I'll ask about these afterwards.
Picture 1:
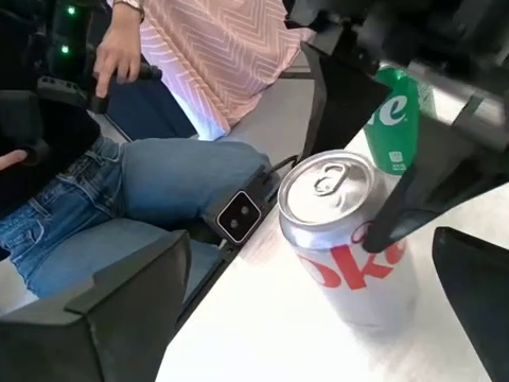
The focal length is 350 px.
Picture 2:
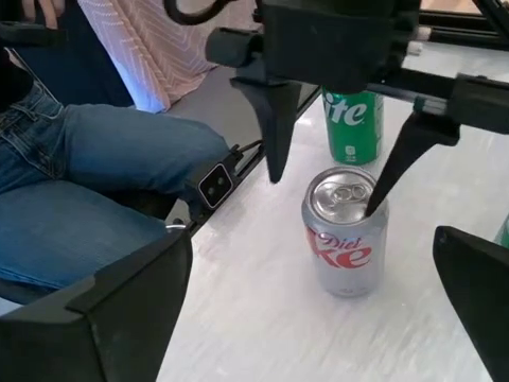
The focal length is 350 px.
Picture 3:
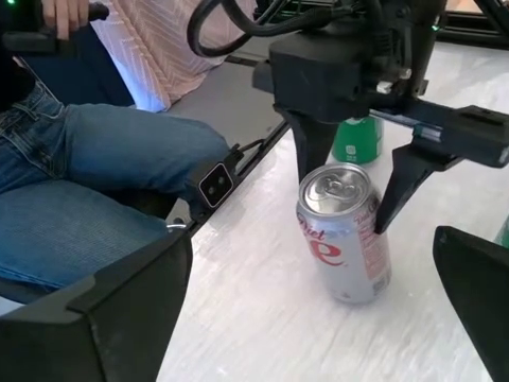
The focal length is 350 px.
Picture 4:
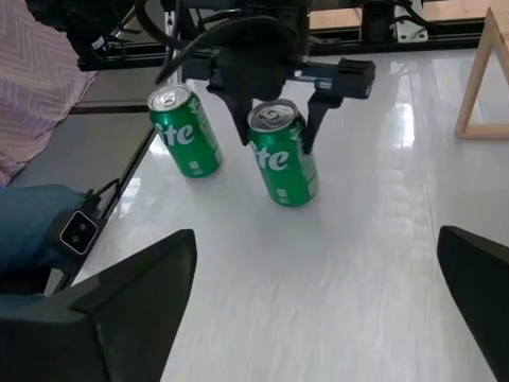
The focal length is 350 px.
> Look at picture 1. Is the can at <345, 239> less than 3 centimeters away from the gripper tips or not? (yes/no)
no
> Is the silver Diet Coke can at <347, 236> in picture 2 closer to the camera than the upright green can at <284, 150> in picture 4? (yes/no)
yes
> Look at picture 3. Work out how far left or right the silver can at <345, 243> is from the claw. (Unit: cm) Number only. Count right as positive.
3.6
